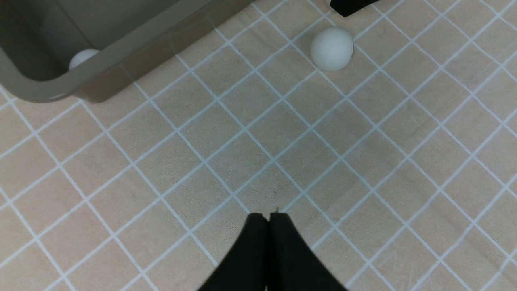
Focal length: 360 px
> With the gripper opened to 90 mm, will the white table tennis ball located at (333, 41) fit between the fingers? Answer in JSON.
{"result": true}
